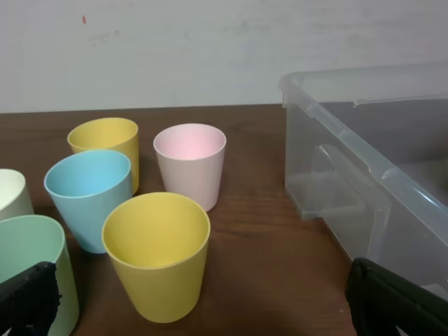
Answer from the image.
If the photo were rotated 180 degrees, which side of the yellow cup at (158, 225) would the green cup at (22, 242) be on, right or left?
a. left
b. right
b
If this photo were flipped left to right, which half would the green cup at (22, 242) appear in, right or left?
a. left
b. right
b
